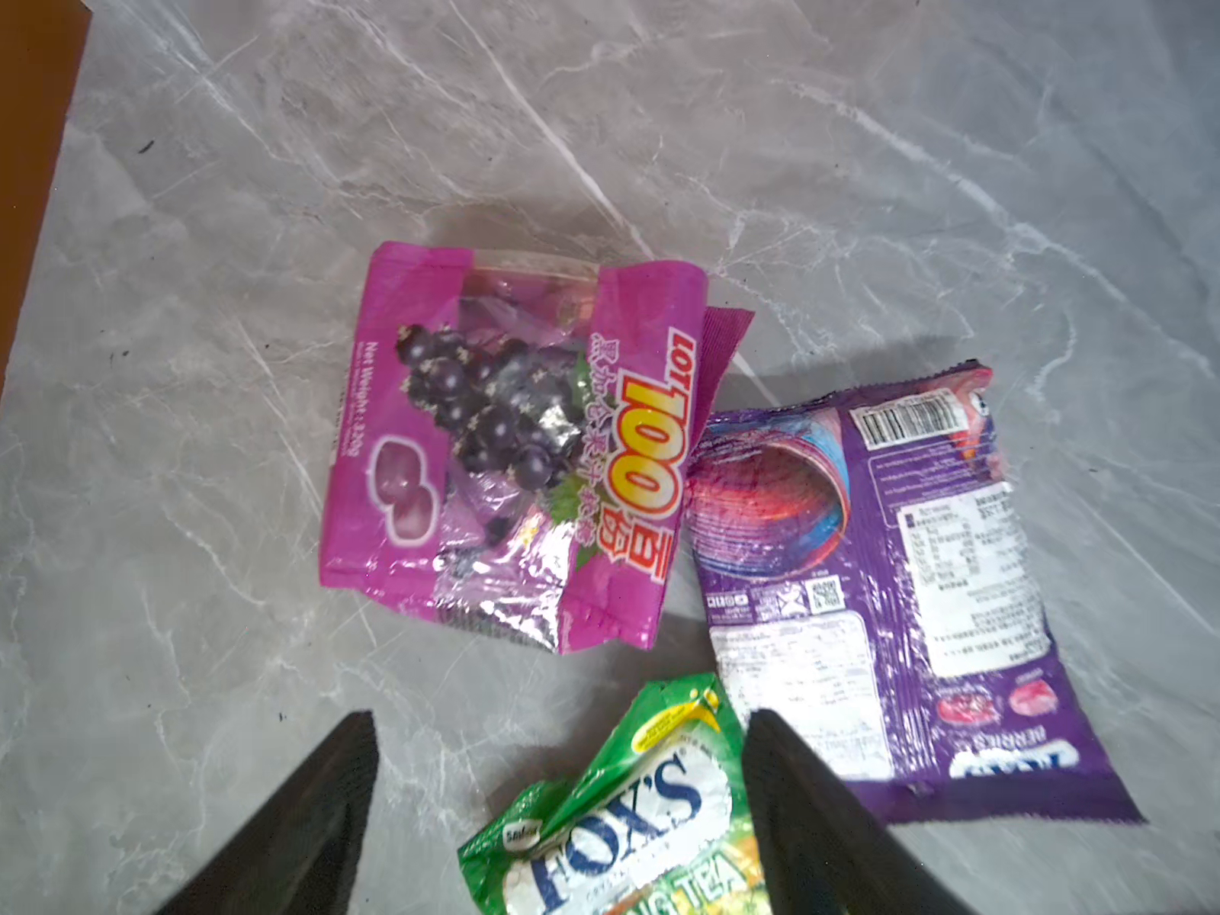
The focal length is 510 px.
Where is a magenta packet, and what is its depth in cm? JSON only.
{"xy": [536, 373], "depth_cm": 18.9}
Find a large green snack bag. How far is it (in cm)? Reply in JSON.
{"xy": [637, 840], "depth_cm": 19.6}
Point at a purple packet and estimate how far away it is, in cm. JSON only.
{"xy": [877, 621], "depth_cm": 19.1}
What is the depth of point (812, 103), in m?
0.255
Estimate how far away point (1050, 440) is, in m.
0.217
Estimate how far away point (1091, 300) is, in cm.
22.1
